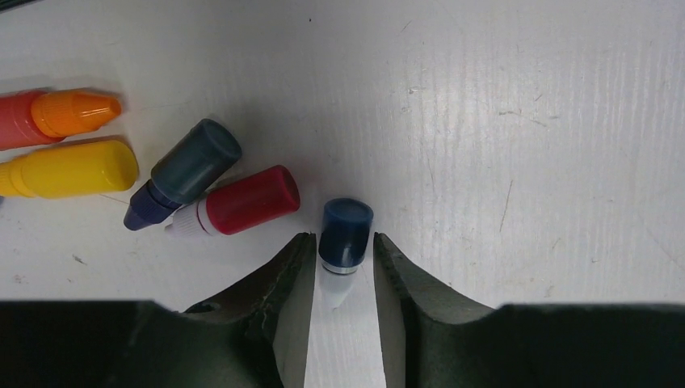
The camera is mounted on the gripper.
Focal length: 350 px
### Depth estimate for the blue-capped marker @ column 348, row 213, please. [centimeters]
roughly 13.9 cm

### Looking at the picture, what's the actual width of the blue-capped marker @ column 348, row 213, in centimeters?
roughly 1.9 cm

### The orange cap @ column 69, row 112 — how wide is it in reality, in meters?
roughly 0.016 m

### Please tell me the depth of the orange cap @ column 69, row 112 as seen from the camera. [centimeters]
roughly 12.9 cm

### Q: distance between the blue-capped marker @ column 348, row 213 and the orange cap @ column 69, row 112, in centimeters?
roughly 11.1 cm

